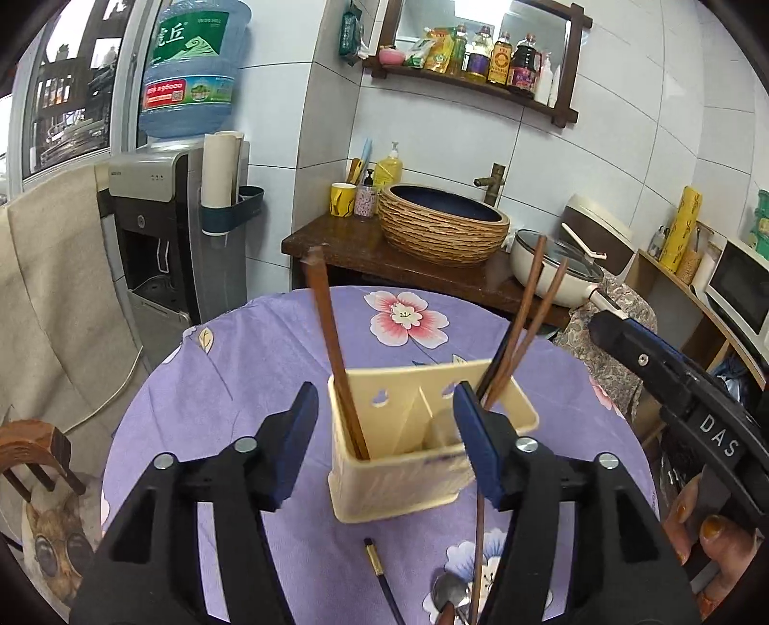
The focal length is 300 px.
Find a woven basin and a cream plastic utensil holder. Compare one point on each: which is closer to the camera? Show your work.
Woven basin: pixel (442, 225), depth ≈ 66.0 cm
Cream plastic utensil holder: pixel (409, 476), depth ≈ 16.9 cm
Comparison: 16.9 < 66.0
Answer: cream plastic utensil holder
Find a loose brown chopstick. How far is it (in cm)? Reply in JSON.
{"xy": [478, 553], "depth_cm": 21.0}
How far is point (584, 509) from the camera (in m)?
0.05
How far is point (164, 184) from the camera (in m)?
0.45
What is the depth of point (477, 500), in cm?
26.6
